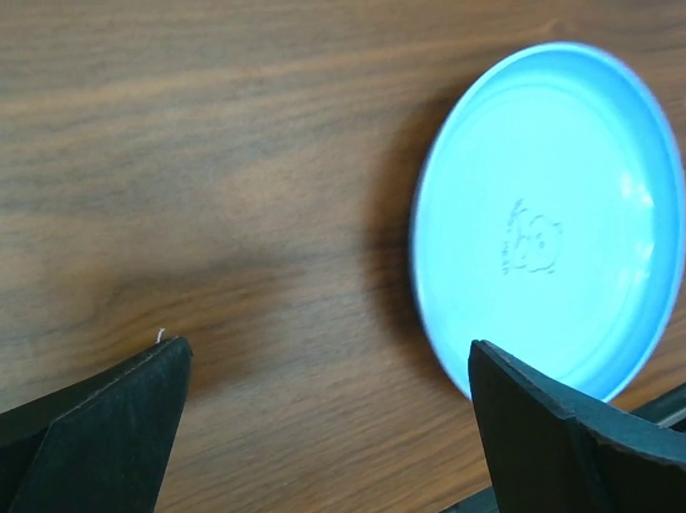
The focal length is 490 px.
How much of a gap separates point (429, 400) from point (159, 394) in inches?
6.42

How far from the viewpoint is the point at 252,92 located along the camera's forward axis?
20.5 centimetres

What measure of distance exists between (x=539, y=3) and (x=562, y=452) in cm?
26.5

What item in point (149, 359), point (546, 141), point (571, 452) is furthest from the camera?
point (546, 141)

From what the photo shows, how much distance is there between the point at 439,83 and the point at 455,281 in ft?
0.329

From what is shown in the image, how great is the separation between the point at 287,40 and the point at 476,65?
103 millimetres

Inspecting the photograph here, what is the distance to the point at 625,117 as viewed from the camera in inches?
10.99

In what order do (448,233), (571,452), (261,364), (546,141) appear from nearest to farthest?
1. (571,452)
2. (261,364)
3. (448,233)
4. (546,141)

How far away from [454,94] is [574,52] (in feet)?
0.210

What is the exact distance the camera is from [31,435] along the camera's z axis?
0.254 feet

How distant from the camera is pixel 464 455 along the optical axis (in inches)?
10.41

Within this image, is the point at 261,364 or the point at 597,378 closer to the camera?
the point at 261,364

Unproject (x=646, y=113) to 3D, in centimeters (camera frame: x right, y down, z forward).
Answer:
(17.4, -8.2, 27.3)

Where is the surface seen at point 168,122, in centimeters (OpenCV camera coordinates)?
(-6.8, -5.2, 19.2)

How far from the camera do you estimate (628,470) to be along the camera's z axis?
2.45 inches

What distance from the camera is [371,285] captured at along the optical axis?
23.3 cm

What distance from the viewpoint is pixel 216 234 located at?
7.93 inches

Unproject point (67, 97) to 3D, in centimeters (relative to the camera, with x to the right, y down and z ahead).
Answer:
(-9.9, -5.7, 17.7)

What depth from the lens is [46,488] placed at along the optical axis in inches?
3.10

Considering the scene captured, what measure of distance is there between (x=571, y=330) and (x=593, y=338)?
0.018 meters

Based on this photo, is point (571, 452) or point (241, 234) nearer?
point (571, 452)

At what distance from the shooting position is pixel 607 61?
0.252 meters

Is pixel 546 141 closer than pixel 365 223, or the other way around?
pixel 365 223
